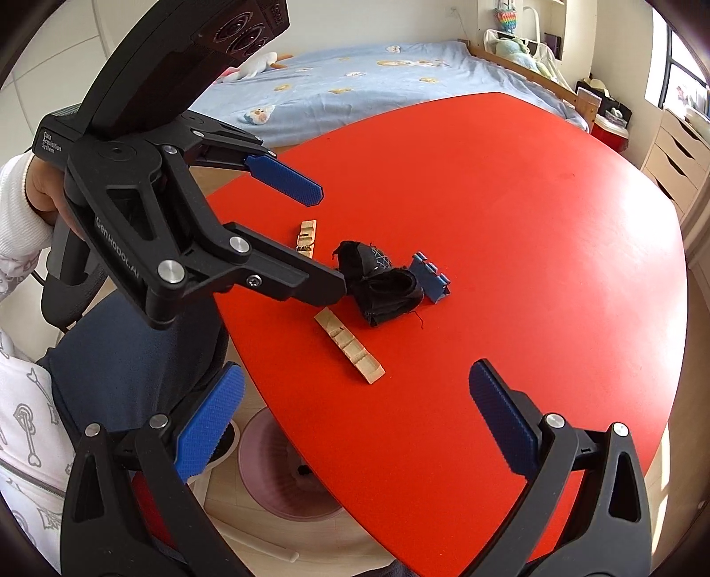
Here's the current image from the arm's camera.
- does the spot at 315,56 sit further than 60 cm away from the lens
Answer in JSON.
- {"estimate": true}
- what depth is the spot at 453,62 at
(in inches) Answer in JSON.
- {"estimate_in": 37.1}
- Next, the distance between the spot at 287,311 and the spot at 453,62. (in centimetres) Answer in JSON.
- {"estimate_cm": 146.4}
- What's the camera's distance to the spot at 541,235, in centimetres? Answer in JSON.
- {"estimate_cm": 20.8}
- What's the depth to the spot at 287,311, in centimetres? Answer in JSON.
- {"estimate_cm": 18.9}
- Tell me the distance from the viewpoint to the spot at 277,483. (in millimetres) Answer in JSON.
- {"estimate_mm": 403}
